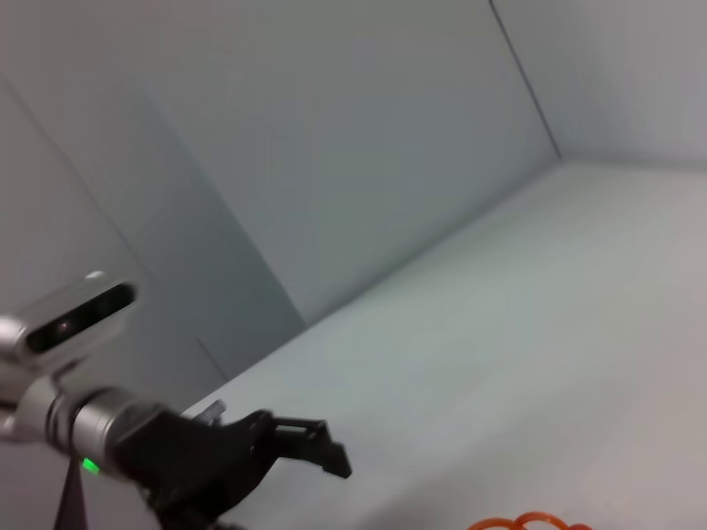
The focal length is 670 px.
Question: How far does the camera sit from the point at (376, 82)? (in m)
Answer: about 0.810 m

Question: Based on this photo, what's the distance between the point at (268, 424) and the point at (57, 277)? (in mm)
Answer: about 868 mm

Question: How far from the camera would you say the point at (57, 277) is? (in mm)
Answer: about 1141 mm

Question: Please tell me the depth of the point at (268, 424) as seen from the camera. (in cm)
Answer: about 40.7 cm

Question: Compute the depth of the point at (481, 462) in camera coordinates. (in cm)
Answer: about 44.7 cm

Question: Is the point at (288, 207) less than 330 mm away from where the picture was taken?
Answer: no

